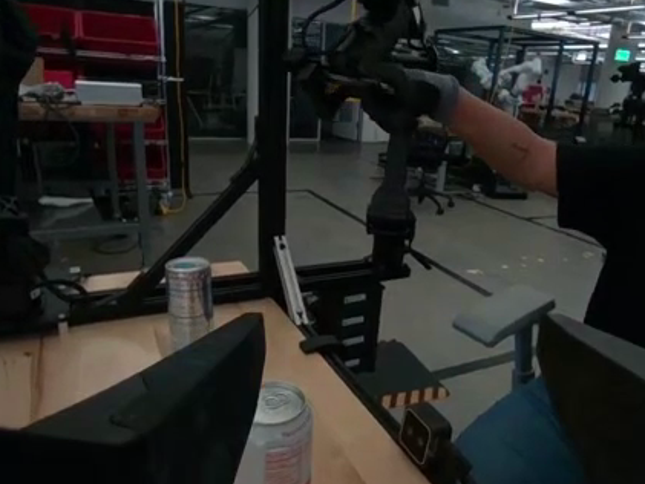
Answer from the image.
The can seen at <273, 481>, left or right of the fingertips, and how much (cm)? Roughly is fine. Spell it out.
Left by eight centimetres
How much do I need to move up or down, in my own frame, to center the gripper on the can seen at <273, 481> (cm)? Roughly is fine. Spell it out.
Down by twenty-three centimetres
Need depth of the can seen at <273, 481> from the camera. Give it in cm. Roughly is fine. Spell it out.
Thirty-six centimetres
